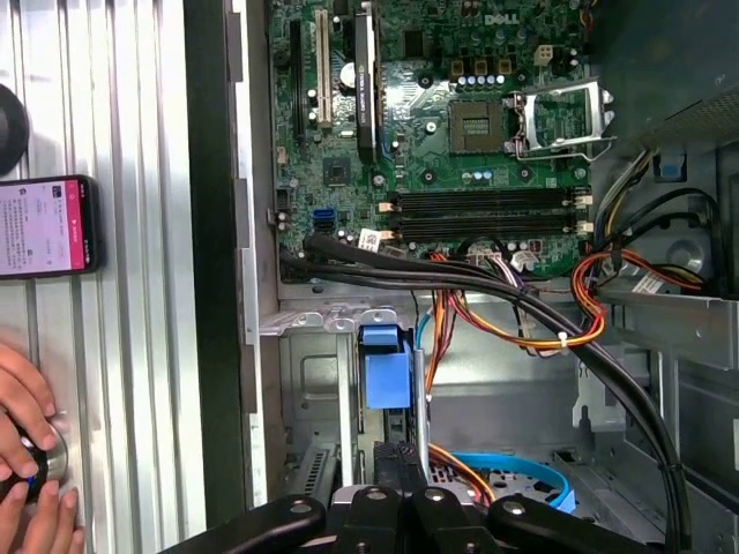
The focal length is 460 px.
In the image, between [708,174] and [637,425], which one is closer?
[637,425]

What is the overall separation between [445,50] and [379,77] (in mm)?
96

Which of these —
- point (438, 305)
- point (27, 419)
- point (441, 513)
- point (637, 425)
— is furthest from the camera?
point (27, 419)

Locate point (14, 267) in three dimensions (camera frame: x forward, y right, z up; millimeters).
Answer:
(368, -289, 12)

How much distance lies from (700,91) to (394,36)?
0.21m

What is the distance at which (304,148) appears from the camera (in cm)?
35.5

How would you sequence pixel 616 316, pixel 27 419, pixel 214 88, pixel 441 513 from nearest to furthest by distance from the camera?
pixel 441 513 → pixel 214 88 → pixel 616 316 → pixel 27 419

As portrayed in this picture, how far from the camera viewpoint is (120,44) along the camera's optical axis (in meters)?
0.38

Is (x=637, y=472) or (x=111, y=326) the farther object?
(x=111, y=326)

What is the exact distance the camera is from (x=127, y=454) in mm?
381

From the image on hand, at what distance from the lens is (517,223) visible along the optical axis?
0.35 metres

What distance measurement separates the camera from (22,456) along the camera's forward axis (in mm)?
345

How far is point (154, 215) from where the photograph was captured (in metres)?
0.38

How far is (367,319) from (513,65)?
254 mm

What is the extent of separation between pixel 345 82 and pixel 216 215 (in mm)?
198

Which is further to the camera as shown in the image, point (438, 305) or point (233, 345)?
point (438, 305)

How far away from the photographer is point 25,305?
14.99 inches

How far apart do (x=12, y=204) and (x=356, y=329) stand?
33.2cm

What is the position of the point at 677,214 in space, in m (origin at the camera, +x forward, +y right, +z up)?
(0.358, 0.244, 0.054)

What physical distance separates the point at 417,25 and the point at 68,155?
1.000ft

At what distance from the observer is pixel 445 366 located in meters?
0.38

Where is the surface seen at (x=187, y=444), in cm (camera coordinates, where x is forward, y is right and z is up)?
(38.0, -15.3, -13.6)

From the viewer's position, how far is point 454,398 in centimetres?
37.5
